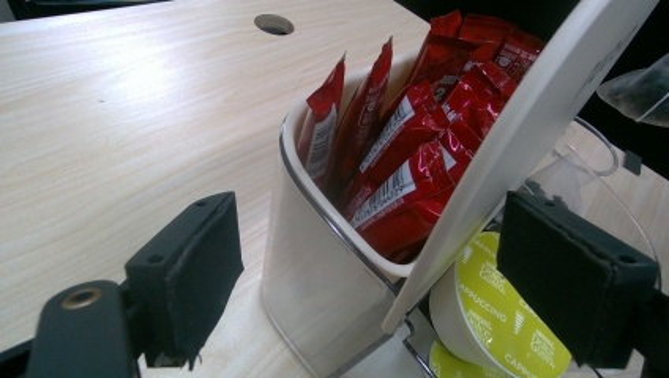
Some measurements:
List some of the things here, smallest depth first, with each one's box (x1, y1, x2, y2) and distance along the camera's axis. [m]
- red snack packet: [350, 140, 458, 263], 0.109 m
- red snack packet: [297, 57, 346, 187], 0.111 m
- red snack packet: [342, 82, 447, 217], 0.118 m
- red snack packet: [439, 128, 477, 184], 0.119 m
- red snack packet: [447, 117, 483, 158], 0.123 m
- red snack packet: [327, 38, 393, 198], 0.132 m
- red snack packet: [442, 61, 516, 140], 0.150 m
- red snack packet: [407, 9, 462, 85], 0.158 m
- red snack packet: [418, 39, 477, 102], 0.160 m
- red snack packet: [458, 14, 516, 63], 0.170 m
- red snack packet: [494, 30, 544, 82], 0.174 m
- clear plastic bag: [596, 54, 669, 128], 0.183 m

